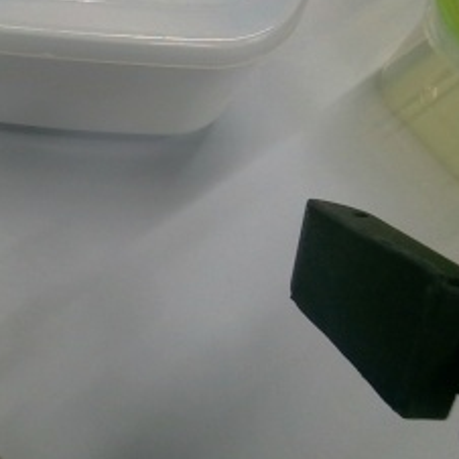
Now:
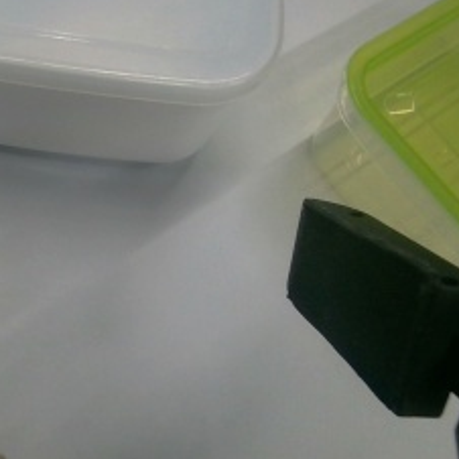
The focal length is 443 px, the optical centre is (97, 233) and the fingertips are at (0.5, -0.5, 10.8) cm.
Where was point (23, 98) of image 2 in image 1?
[18, 71]
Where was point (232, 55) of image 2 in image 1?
[252, 7]
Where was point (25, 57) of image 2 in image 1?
[16, 24]
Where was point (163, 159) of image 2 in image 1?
[178, 130]
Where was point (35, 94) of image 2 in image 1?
[31, 65]
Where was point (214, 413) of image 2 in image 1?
[226, 400]
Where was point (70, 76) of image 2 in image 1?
[67, 42]
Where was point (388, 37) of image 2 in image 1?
out of view
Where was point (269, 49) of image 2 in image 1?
out of view
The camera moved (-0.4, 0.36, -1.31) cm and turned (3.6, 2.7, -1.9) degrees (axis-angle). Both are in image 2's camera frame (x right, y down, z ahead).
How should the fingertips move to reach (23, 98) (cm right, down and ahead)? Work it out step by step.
In image 1: (18, 71)
Lens distortion: small
With the camera's turn undone = (18, 71) rotated by (-3.6, -2.7, 1.9) degrees = (3, 98)
Shift in x = 3 - 23 = -20 px
Pixels from centre = 3 - 97 = -94 px
Depth = (focal length × move right - pixels from centre × move ahead) / shift = (443 × (-0.4) - (-94) × (-1.31)) / (-20) = (-177.2 - 123.14) / (-20) = -300.34 / (-20) = 15.0 cm
Right of the camera = (x - centre x) × depth / focal length = (23 - 97) × 15.0 / 443 = -2.5 cm
Down from the camera = (y - centre y) × depth / focal length = (98 - 233) × 15.0 / 443 = -4.6 cm
From the fingertips = (right, down, depth) - fingertips = (-2.5, -4.6, 15.0) - (0.5, -0.5, 10.8) = (-3.0, -4.1, 4.2) cm
Is that point where the fingertips would close? no
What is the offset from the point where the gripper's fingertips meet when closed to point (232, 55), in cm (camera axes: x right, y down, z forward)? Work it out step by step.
In image 1: (252, 7)
Lens distortion: small
With the camera's turn undone = (252, 7) rotated by (-3.6, -2.7, 1.9) degrees = (231, 49)
Shift in y = 49 - 55 = -6 px, too small to triangulate
Estimated depth ≈ 13.6 cm
Right of the camera = (x - centre x) × depth / focal length = (232 - 97) × 13.6 / 443 = 4.1 cm
Down from the camera = (y - centre y) × depth / focal length = (55 - 233) × 13.6 / 443 = -5.5 cm
From the fingertips = (right, down, depth) - fingertips = (4.1, -5.5, 13.6) - (0.5, -0.5, 10.8) = (3.6, -5.0, 2.8) cm
Is that point where the fingertips would close? no
